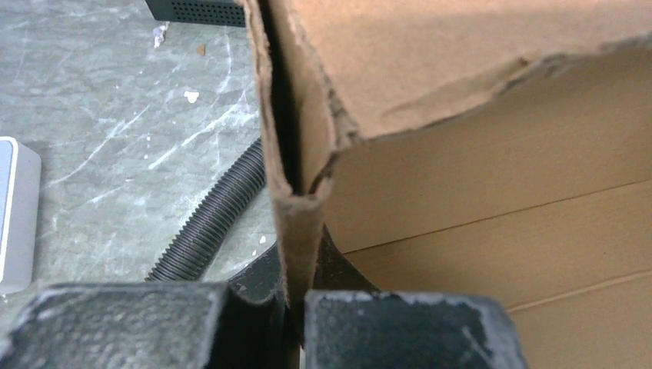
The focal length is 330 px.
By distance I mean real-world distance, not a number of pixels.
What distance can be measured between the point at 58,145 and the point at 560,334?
1.220 feet

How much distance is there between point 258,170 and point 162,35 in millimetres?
174

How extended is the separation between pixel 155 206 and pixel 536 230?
26.2 cm

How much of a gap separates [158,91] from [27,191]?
116mm

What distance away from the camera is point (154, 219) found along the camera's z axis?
230 millimetres

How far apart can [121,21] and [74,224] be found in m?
0.193

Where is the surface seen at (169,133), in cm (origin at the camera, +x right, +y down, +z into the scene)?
(-12.1, -4.1, 25.7)

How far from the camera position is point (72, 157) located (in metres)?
0.245

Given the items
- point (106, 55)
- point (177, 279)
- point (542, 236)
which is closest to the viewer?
point (177, 279)

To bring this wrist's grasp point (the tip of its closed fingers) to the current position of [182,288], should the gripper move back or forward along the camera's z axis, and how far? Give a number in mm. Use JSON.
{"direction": "back", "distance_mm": 115}

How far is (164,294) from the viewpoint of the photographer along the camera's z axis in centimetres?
3.4

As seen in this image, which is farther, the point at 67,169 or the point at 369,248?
the point at 67,169

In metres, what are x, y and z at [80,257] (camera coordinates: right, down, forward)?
(-0.162, 0.047, 0.217)

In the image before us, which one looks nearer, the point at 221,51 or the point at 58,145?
the point at 58,145

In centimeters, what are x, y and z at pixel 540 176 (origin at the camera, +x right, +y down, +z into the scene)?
(13.1, -0.6, 20.0)

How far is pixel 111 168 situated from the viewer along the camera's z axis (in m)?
0.243

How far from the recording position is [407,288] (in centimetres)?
20.5

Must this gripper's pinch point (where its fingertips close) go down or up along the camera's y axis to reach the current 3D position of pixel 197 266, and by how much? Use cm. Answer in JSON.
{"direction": "down", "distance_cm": 3.3}

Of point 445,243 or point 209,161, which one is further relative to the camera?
point 209,161

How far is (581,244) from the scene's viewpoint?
0.220m

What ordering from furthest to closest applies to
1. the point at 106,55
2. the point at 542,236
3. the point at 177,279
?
the point at 106,55, the point at 542,236, the point at 177,279

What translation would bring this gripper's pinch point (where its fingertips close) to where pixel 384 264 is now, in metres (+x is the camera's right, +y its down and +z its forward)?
(0.043, 0.032, 0.059)

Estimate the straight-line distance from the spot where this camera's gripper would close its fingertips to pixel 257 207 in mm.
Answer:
96

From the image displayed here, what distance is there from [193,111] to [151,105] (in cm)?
3.5

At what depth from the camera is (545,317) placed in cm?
20.7

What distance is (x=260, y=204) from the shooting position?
23.8 cm

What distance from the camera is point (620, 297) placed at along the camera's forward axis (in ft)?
0.699
